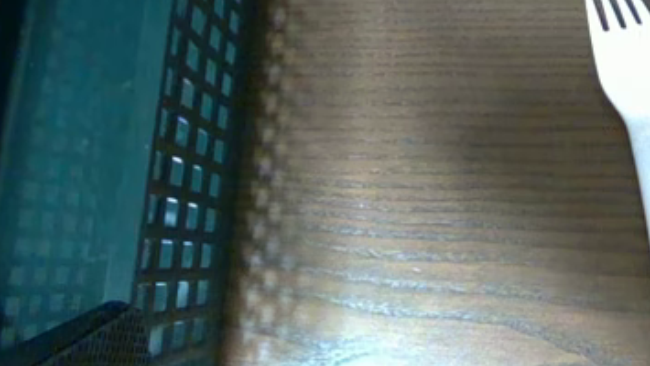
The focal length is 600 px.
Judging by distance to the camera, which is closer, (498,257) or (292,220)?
(498,257)

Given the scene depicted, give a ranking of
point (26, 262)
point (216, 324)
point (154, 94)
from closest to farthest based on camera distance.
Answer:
point (154, 94) → point (216, 324) → point (26, 262)

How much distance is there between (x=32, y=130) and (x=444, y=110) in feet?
0.554

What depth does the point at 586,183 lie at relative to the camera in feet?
0.665

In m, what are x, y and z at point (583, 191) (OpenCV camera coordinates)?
(0.093, 0.003, 0.203)

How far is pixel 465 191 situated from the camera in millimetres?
214

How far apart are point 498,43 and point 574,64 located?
0.030m

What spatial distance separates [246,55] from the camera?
23.8 cm

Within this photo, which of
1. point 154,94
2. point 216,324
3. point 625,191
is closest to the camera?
point 154,94

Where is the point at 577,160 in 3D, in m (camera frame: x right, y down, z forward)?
(0.092, -0.008, 0.205)

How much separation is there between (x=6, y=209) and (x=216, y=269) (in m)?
0.098

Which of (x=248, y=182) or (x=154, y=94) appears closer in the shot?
(x=154, y=94)

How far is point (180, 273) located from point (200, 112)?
0.051 metres

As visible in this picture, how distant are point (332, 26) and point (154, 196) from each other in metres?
0.109

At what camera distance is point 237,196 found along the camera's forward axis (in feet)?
0.779

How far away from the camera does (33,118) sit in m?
0.264

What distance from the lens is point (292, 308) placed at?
226mm

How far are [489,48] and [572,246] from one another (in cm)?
8.0

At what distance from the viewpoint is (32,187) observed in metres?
0.259

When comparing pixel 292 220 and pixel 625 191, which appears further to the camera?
pixel 292 220

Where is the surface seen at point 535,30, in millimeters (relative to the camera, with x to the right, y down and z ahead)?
(80, -58, 215)

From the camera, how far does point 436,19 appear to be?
0.743 feet

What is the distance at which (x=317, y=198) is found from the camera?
0.752ft
